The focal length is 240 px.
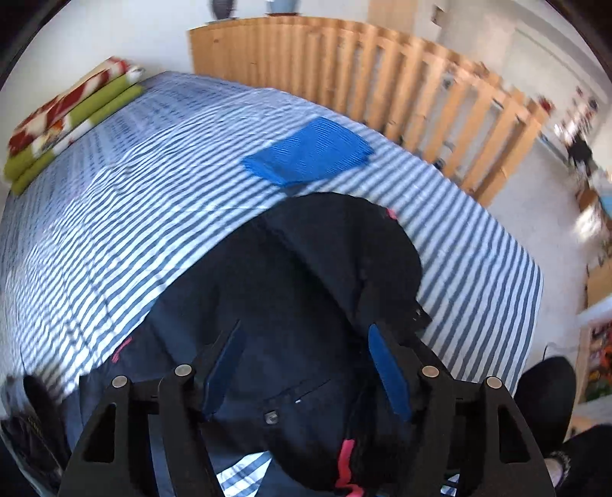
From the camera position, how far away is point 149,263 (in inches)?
10.73

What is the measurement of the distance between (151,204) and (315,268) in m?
0.29

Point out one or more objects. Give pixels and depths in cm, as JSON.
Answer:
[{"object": "striped bed cover", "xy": [114, 213], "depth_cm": 31.4}, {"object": "folded blue cloth", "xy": [310, 156], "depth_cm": 38.8}, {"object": "wooden slatted railing", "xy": [420, 99], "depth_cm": 40.7}]

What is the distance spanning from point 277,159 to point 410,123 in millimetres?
361

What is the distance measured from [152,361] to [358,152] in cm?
46.3

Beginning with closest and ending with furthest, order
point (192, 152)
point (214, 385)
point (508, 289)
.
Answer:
point (214, 385) < point (508, 289) < point (192, 152)

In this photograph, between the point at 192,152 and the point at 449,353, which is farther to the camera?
the point at 192,152

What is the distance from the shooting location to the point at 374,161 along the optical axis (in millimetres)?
396

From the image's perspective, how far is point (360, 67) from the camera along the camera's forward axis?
471 millimetres

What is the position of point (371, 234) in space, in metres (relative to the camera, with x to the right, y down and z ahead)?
(0.082, -0.030, 0.290)

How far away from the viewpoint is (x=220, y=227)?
306 millimetres

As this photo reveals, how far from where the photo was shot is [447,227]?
330 millimetres

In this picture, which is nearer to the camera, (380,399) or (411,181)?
(380,399)

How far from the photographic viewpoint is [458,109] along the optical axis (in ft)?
1.14

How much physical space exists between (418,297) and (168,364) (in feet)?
1.03

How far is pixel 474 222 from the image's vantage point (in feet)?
1.12

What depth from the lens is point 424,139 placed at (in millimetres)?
465

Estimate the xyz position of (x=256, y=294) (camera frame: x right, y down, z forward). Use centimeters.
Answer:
(-5.8, 4.0, 25.9)
